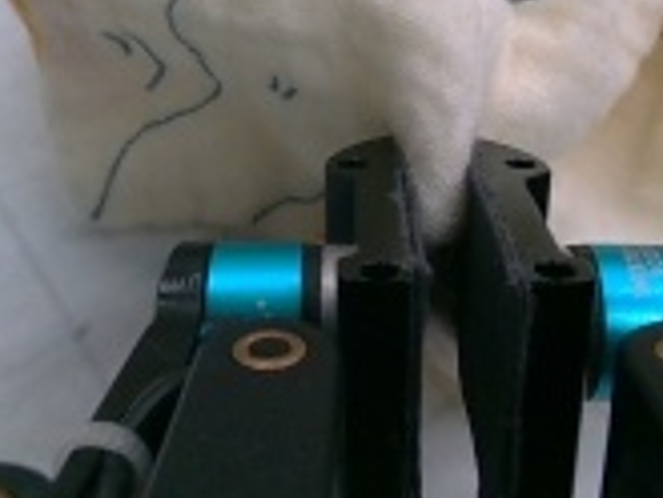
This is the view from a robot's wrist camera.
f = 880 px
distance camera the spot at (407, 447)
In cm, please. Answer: 8.2 cm
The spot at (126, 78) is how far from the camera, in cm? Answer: 9.7 cm
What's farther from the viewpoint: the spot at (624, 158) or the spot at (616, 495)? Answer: the spot at (624, 158)
